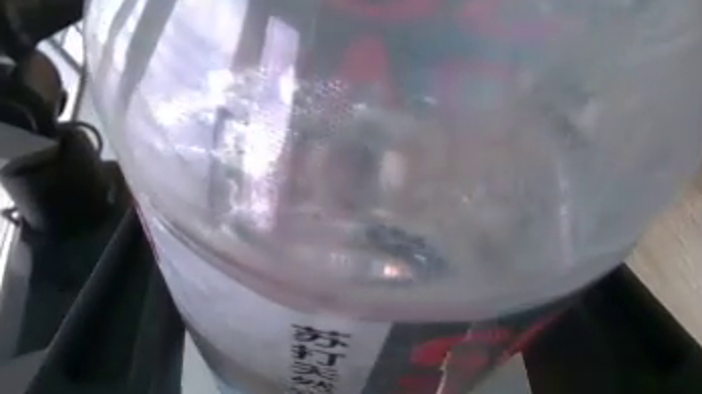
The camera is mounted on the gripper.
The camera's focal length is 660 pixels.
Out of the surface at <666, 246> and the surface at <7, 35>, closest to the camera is the surface at <666, 246>.
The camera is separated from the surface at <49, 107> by 59.8 centimeters.
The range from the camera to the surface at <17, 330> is 58.3 centimeters.
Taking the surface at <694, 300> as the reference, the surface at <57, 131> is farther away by 20.1 centimeters.
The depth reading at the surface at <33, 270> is 63.5 centimeters.
